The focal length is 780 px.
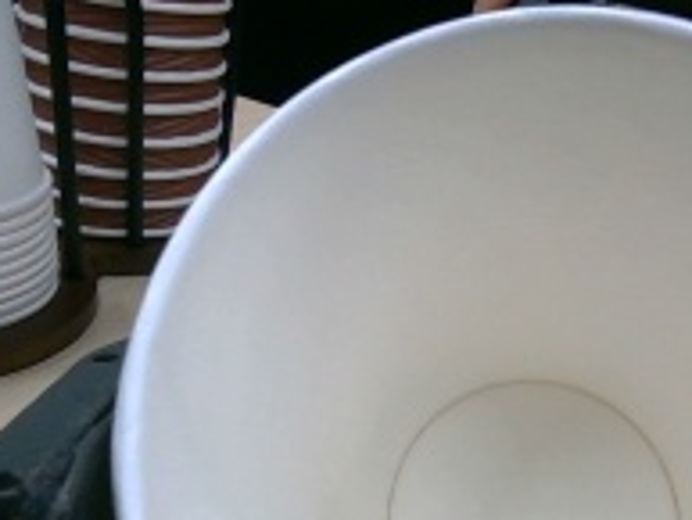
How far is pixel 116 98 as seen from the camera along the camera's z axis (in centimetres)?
32.9

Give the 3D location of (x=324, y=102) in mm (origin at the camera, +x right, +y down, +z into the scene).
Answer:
(-2, -15, 78)

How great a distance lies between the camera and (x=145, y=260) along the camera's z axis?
0.35 m

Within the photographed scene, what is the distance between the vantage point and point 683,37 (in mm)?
70

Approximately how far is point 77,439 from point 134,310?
26.8cm

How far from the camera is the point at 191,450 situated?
0.07m

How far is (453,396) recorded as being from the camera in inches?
4.56

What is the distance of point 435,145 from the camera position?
8.3cm

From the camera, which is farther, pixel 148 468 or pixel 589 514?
pixel 589 514

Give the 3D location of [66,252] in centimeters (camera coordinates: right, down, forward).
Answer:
(-10.9, -0.2, 31.9)

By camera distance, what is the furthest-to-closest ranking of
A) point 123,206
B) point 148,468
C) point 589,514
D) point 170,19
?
point 123,206 → point 170,19 → point 589,514 → point 148,468

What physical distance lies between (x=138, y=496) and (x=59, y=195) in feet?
0.89

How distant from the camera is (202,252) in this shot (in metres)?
0.07

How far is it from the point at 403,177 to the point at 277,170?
14 mm

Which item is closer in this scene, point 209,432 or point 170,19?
point 209,432

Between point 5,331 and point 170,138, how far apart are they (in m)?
0.11

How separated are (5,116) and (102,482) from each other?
224 millimetres

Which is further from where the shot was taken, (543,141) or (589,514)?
(589,514)

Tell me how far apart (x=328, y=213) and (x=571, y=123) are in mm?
27

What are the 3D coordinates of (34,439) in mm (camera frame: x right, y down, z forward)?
(-27, 16, 71)

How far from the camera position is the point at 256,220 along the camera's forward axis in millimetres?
78

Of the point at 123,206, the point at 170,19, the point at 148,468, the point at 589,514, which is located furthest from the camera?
the point at 123,206

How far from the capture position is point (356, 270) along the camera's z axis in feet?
0.29
